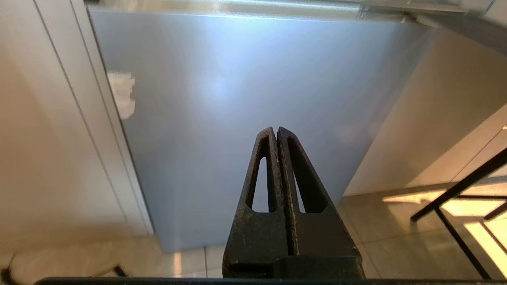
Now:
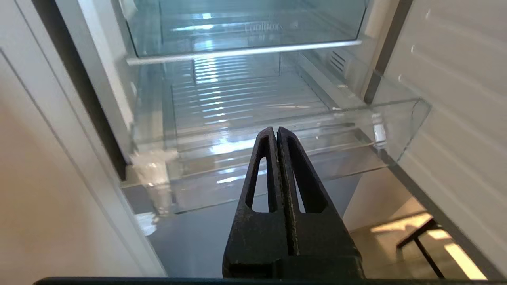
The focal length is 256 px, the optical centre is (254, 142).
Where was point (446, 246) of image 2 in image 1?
[465, 224]
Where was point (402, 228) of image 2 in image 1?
[417, 201]
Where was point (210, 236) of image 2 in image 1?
[205, 144]
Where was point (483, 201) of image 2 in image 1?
out of view
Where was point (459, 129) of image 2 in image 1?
out of view
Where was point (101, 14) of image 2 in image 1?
out of view
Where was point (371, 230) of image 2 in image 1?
[383, 200]
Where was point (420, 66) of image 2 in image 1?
out of view
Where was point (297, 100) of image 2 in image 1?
out of view
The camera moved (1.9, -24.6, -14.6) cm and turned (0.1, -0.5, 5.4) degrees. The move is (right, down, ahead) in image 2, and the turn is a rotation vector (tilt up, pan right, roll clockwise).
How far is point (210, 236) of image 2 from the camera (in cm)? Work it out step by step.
In image 1: (205, 144)
Lens distortion: small
Corrected for the turn = (205, 144) rotated by (-0.1, 0.5, -5.4) degrees = (208, 149)
Parallax in y = 149 - 236 = -87 px
Pixels from centre = 149 - 142 = 7 px
Depth = (focal length · move down - pixels from centre · move ahead) / parallax = (256 · (-24.6) - 7 · (-14.6)) / (-87) = (-6297.6 - (-102.2)) / (-87) = -6195.4 / (-87) = 71.2 cm
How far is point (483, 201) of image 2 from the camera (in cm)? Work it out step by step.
In image 1: out of view, so can't triangulate
Estimated depth ≈ 35.2 cm
